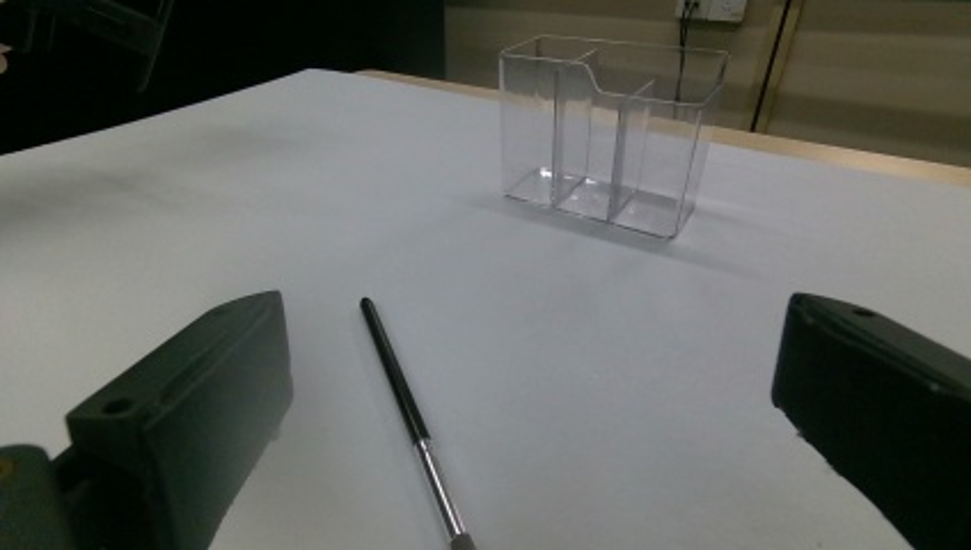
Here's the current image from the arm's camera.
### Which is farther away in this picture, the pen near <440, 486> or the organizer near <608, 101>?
The organizer.

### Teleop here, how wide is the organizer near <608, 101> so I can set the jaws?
About 12.7 cm.

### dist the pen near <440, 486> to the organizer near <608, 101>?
About 22.5 cm.

